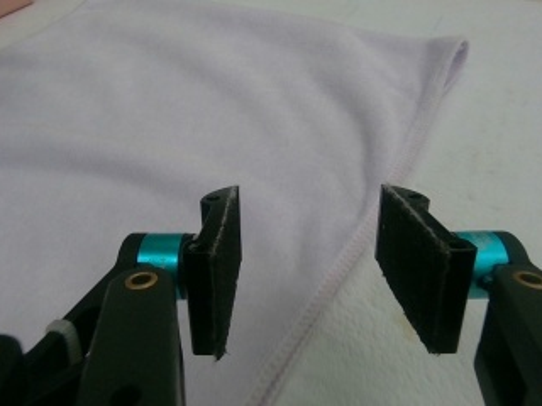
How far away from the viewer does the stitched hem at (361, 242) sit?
164 mm.
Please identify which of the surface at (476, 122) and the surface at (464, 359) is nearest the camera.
The surface at (464, 359).
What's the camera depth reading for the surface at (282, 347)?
138 mm.
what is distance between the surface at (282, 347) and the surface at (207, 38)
267 mm.
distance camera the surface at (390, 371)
129 mm.
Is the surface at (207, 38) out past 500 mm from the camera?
No.
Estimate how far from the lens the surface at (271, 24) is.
315 mm.
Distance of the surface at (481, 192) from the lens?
177 mm.
